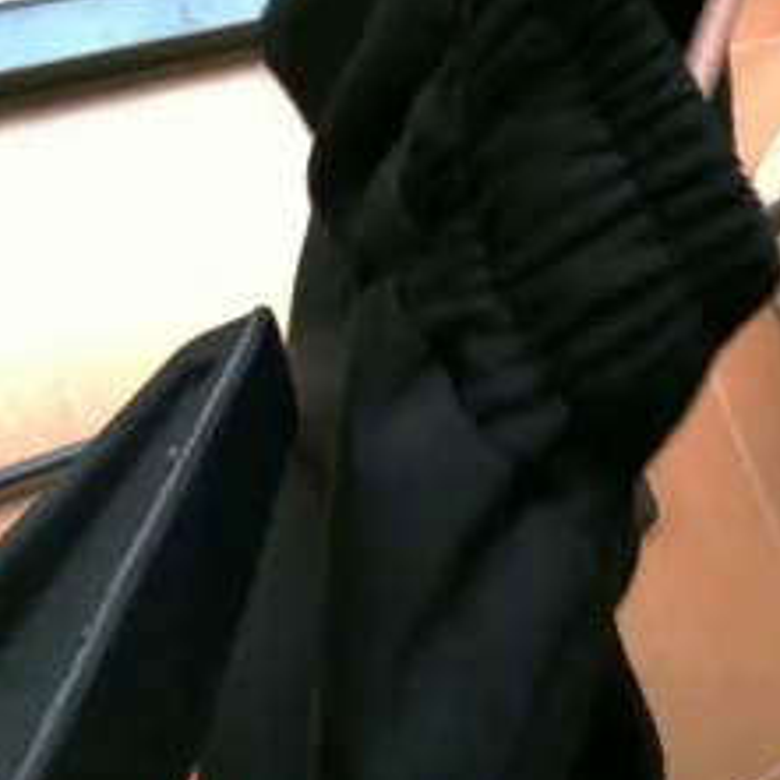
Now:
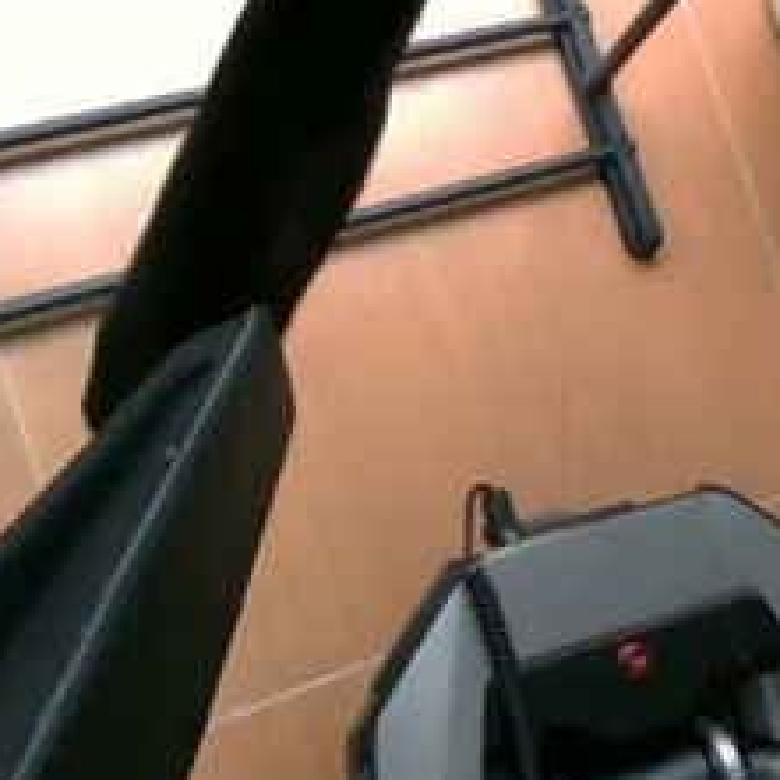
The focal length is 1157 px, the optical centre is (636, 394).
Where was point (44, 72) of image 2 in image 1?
[14, 405]
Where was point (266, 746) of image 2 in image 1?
out of view
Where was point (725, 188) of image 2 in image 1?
[715, 443]
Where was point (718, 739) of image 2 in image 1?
out of view
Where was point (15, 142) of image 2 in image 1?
out of view
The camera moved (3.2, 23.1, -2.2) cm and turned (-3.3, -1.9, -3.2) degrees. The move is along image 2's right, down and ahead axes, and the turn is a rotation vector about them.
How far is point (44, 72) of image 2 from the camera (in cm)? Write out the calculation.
Match in image 1: (14, 405)
Lens distortion: small
Without the rotation = (14, 405) rotated by (3.3, 1.9, 3.2) degrees = (64, 306)
Shift in y = 306 - 72 = 234 px
Pixels from centre = 306 - 394 = -88 px
Depth = (focal length * move down - pixels from centre * move ahead) / shift = (1157 * 23.1 - (-88) * (-2.2)) / 234 = (26726.7 - 193.6) / 234 = 26533.1 / 234 = 113.4 cm
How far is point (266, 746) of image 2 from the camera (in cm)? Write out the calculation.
Match in image 1: out of view, so can't triangulate
Estimated depth ≈ 110.9 cm
